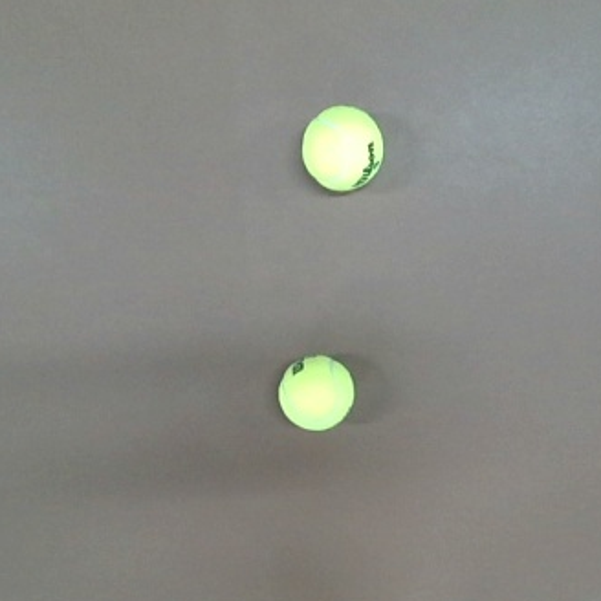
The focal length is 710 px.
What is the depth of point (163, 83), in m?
0.620
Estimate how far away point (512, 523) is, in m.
0.693
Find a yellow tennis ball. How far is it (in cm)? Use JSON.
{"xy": [345, 142], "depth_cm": 56.9}
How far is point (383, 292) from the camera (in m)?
0.651
